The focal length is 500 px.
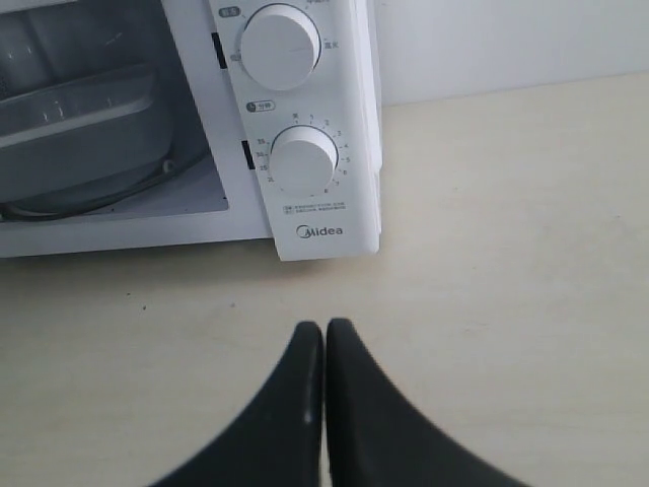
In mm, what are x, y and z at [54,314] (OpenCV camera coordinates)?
(-224, 77, 421)

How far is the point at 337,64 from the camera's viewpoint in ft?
0.975

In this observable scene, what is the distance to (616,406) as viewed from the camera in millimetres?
280

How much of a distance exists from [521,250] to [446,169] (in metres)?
0.142

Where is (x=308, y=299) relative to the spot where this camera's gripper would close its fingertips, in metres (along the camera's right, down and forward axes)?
(-0.010, 0.029, 0.267)

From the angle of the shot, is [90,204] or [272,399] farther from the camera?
[90,204]

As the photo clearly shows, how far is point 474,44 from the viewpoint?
1.951 feet

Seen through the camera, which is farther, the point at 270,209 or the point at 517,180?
the point at 517,180

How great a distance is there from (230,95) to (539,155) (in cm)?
33.4

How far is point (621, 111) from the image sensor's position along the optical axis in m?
0.557

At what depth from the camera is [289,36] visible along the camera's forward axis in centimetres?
27.9

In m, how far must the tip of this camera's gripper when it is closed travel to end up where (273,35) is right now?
0.211

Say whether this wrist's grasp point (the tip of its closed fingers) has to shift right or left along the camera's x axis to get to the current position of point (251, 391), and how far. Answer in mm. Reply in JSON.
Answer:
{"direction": "left", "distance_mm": 45}

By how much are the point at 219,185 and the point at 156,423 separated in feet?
0.648

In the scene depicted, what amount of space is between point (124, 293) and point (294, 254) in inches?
6.08

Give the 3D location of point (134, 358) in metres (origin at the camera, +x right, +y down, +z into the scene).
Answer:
(-0.136, 0.099, 0.364)

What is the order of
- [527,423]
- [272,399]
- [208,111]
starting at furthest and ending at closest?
[208,111]
[527,423]
[272,399]

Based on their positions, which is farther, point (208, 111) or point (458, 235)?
point (458, 235)

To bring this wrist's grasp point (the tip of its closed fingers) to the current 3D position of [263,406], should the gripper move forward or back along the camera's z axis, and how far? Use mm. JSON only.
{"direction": "back", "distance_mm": 41}

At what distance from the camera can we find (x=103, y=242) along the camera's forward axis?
0.440m

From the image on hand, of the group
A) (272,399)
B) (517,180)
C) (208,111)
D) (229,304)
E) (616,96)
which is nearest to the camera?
(272,399)

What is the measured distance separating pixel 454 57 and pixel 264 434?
0.607 metres

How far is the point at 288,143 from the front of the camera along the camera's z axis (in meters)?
0.321

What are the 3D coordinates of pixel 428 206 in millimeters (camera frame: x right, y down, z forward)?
(99, -14, 468)

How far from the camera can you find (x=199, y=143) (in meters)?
0.494

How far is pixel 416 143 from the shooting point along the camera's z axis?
0.571 meters

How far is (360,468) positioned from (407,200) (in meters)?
0.429
